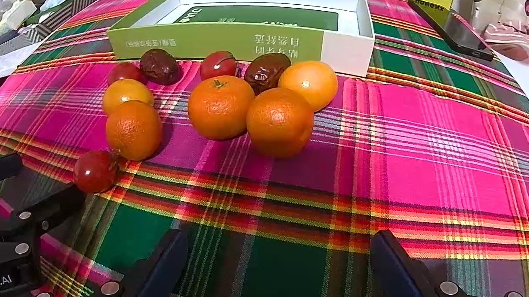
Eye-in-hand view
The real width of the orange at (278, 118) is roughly 3.3 centimeters.
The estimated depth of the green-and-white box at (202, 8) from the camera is 28.9 centimeters.
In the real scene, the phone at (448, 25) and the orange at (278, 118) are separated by 32.6 centimeters, point to point.
